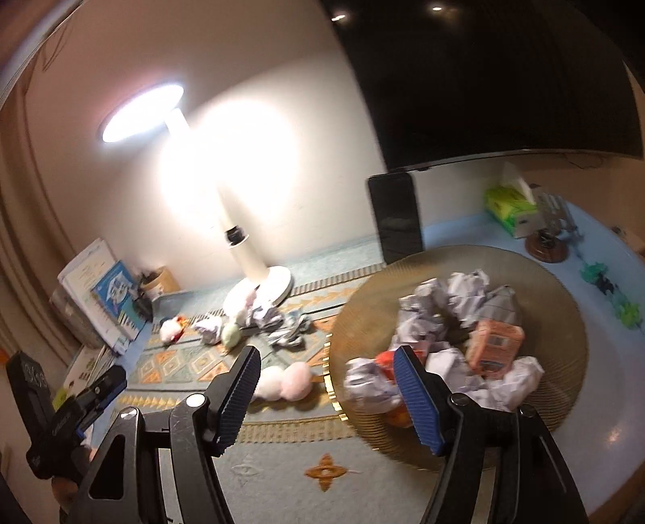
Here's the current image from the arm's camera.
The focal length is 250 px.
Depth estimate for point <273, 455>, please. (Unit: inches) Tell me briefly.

The range from the camera to point <273, 455> is 8.8 inches.

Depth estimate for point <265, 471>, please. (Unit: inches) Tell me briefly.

The range from the camera to point <265, 471> is 8.2 inches.

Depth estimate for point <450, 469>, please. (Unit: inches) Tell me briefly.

The range from the camera to point <450, 469> is 1.8 inches.

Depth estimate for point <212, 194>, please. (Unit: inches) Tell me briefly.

The range from the camera to point <212, 194> is 15.7 inches.

